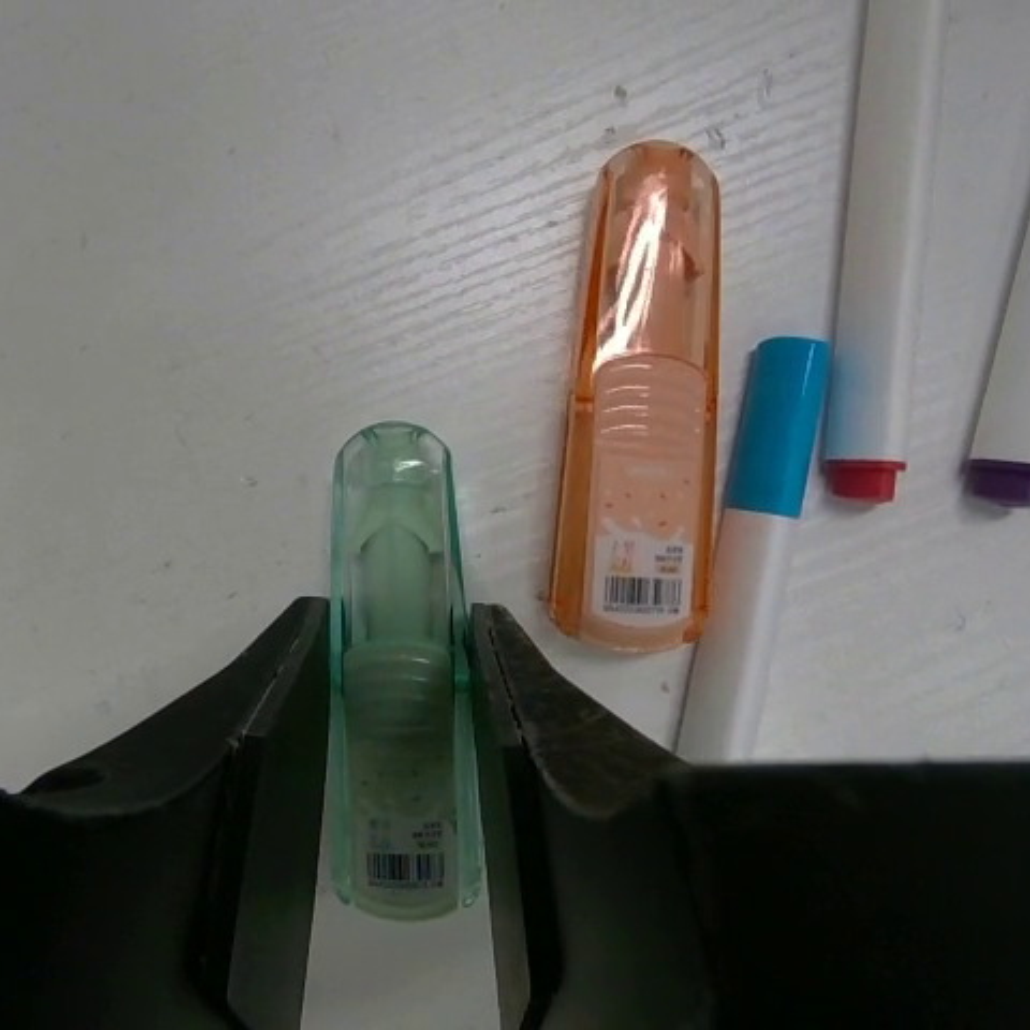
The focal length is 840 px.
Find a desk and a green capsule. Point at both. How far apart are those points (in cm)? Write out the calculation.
Desk: at (65, 322), depth ≈ 15.1 cm
Green capsule: at (393, 526), depth ≈ 14.5 cm
Gap across the image ≈ 7.0 cm
Depth gap = 15.1 − 14.5 = 0.6 cm
Total distance = √(gap across the image² + depth gap²) = √(7.0² + 0.6²) = 7.0 cm
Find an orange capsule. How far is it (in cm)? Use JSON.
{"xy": [640, 408], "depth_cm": 13.9}
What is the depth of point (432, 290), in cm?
14.9
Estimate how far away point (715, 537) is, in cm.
15.2
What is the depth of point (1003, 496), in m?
0.145
